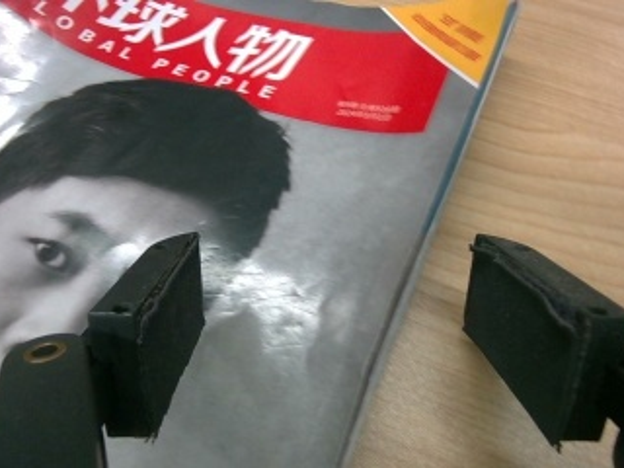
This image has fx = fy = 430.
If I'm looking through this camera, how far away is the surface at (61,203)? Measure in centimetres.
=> From where the picture was taken, the surface at (61,203) is about 13.0 cm away.
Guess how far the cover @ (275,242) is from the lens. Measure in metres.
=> Measured from the camera, the cover @ (275,242) is 0.119 m away.
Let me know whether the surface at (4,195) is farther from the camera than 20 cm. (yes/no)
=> No.
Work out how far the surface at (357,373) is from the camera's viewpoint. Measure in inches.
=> Relative to the camera, the surface at (357,373) sits at a depth of 4.1 in.
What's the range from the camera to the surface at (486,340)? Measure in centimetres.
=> The z-distance from the camera to the surface at (486,340) is 9.0 cm.
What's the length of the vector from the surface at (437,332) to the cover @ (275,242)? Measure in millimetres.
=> The 3D distance between the surface at (437,332) and the cover @ (275,242) comes to 49 mm.
